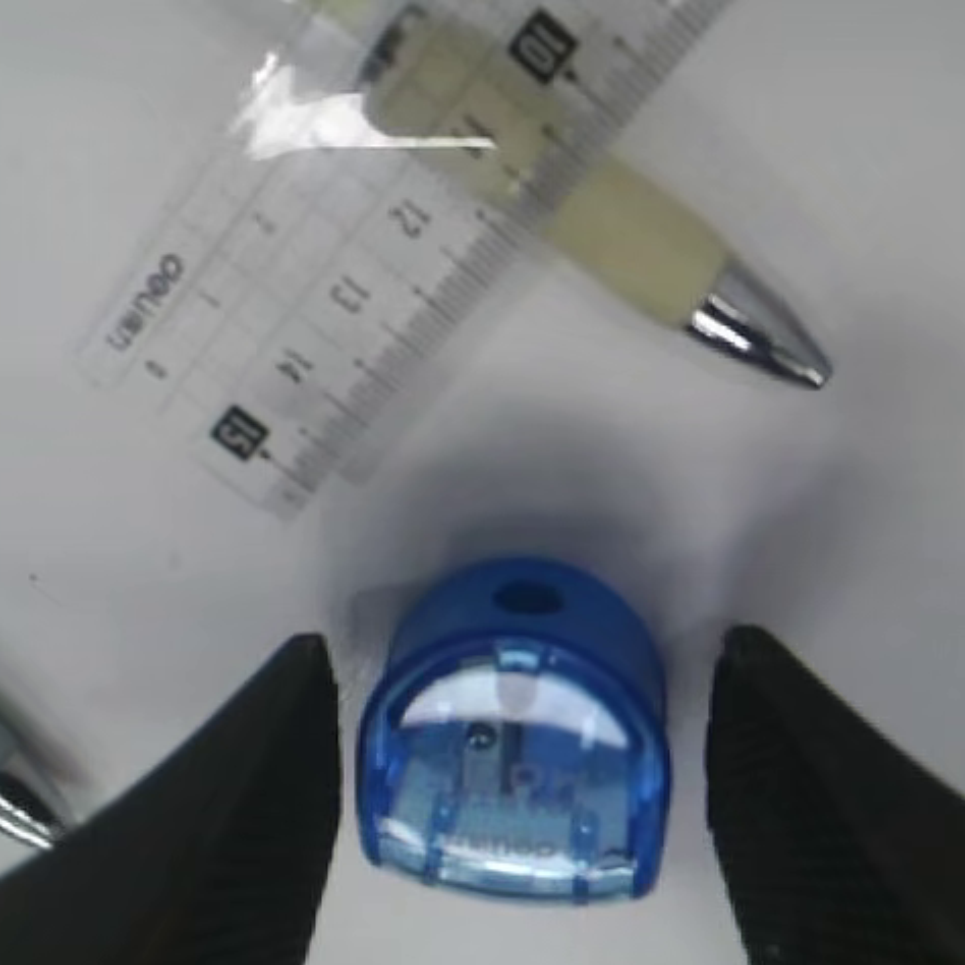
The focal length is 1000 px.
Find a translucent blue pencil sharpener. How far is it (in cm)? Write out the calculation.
Position in the image: (516, 740)
Edges: (513, 556), (513, 898)
Span in the image = 898 - 556 = 342 px
True span ≈ 4.1 cm
Depth = focal length * true span / span in the image = 1000 * 4.1 / 342 = 12.0 cm
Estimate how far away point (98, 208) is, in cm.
11.2
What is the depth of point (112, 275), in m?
0.114
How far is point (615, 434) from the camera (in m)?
0.116
